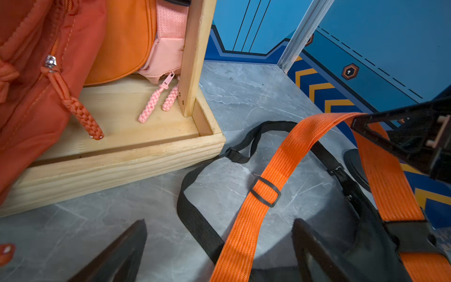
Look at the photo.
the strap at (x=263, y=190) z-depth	252 millimetres
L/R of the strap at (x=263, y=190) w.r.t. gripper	right
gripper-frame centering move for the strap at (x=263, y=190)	68 millimetres right / 96 millimetres down
